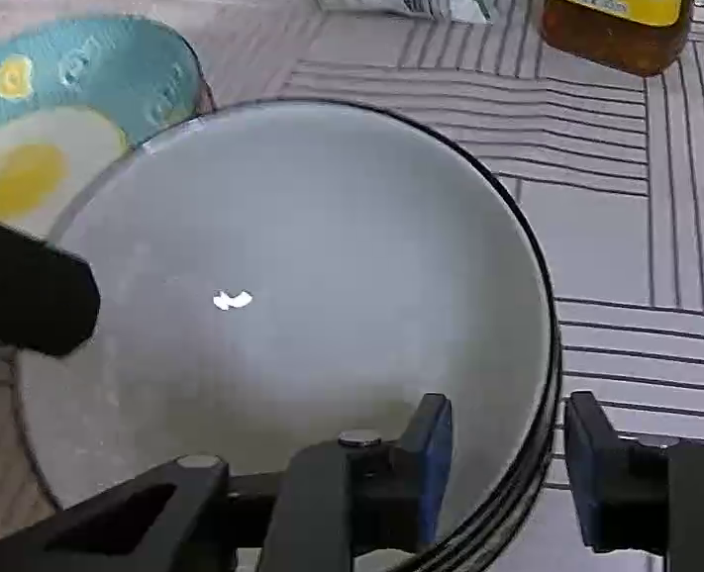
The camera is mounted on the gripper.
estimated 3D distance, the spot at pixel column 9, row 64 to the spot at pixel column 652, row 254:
336 mm
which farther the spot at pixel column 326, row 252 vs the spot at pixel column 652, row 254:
the spot at pixel column 652, row 254
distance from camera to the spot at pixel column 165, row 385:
186 mm
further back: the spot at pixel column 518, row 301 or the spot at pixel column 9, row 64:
the spot at pixel column 9, row 64
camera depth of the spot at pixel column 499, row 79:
357 mm
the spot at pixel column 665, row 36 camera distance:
331 mm
